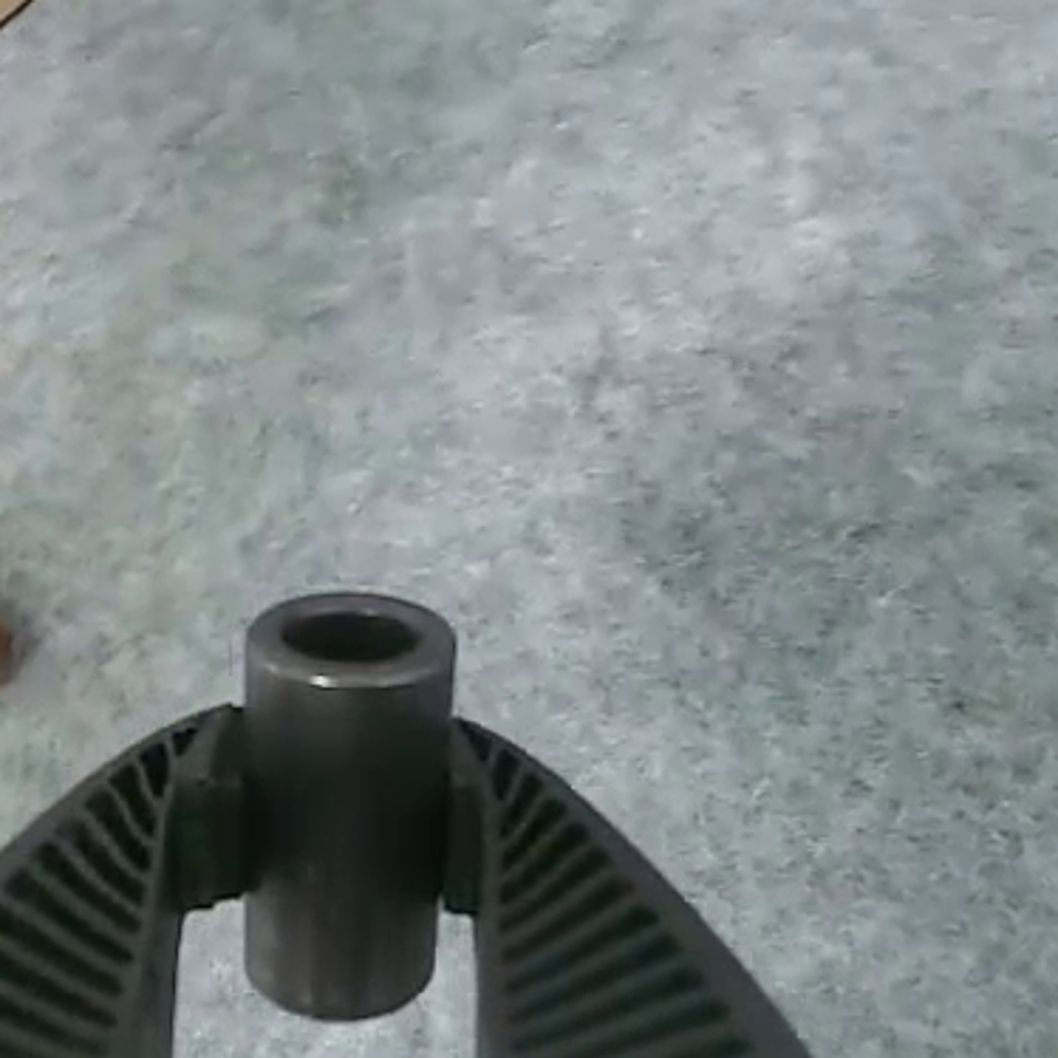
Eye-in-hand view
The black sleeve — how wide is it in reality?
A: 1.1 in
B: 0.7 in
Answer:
B
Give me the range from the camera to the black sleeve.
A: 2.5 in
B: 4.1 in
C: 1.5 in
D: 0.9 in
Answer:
B
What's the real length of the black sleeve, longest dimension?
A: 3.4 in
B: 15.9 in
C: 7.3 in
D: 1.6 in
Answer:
D
